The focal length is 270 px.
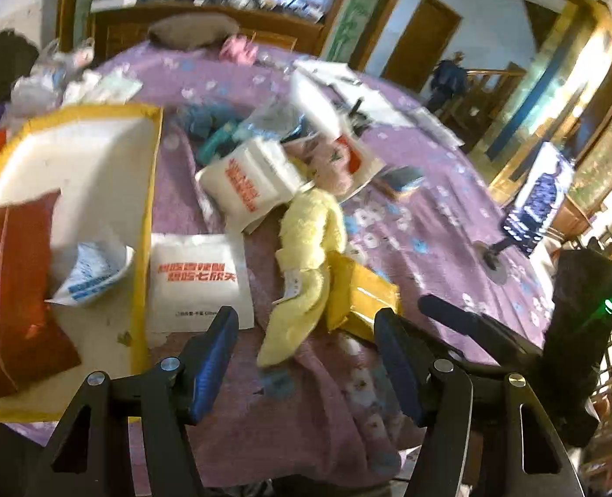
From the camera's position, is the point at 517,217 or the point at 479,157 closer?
the point at 517,217

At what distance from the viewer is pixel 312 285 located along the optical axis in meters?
0.180

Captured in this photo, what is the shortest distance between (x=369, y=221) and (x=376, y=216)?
18 mm

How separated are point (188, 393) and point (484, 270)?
14.79 inches

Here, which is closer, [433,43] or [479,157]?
[479,157]

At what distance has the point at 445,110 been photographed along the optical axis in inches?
106.21

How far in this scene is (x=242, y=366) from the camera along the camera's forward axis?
15.2 centimetres

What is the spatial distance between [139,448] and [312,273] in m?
0.165

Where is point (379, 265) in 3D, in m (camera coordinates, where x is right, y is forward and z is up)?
(0.070, 0.251, -0.016)

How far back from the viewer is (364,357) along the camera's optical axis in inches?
7.02

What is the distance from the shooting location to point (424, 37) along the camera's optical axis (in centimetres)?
311.8

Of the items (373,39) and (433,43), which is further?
(433,43)

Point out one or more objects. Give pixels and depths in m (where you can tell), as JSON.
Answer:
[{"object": "yellow-rimmed tray", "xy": [144, 207]}, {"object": "yellow plush towel", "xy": [304, 268], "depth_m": 0.188}]

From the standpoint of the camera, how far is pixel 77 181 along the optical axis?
181 millimetres

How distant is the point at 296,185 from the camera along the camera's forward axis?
229 millimetres

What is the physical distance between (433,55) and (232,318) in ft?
16.838

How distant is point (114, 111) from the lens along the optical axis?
206 millimetres

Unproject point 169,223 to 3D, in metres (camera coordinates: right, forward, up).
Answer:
(-0.113, 0.203, 0.021)
